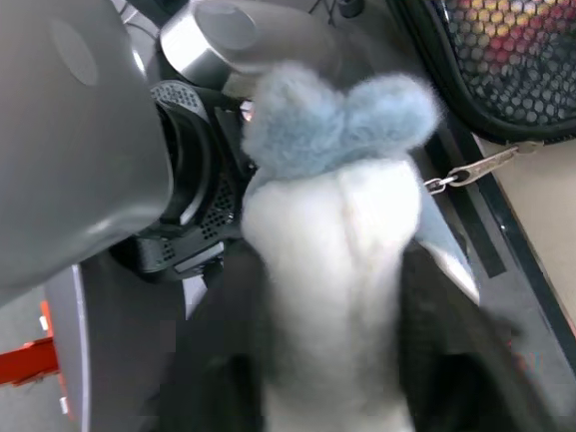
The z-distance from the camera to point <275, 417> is 8cm.
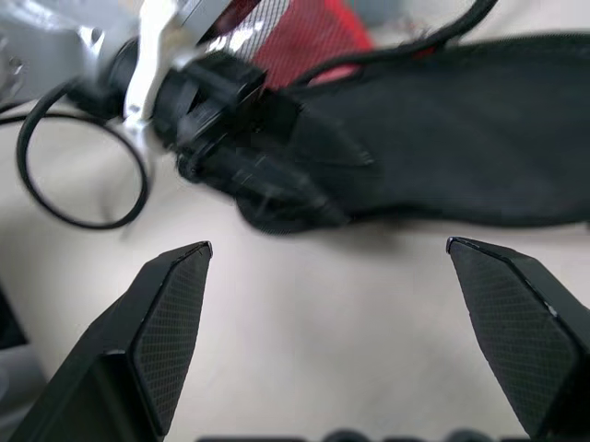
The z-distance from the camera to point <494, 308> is 8cm.
